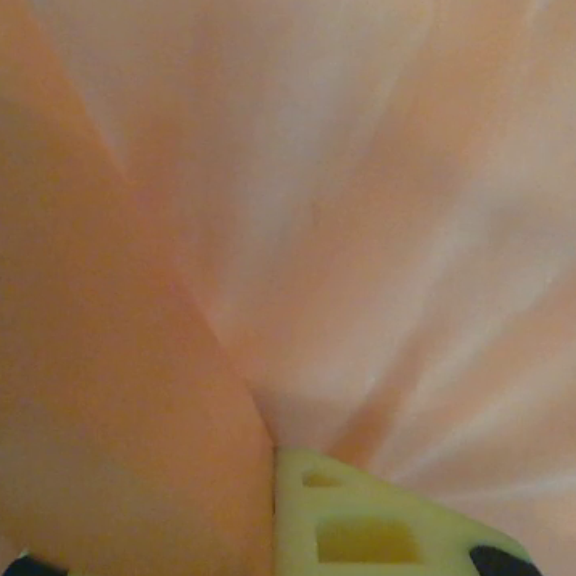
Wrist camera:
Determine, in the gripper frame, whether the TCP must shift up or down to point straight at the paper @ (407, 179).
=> Move up.
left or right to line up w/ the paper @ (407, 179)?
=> Right, judging by the image.
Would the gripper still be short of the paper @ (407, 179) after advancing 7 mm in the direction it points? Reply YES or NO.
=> YES
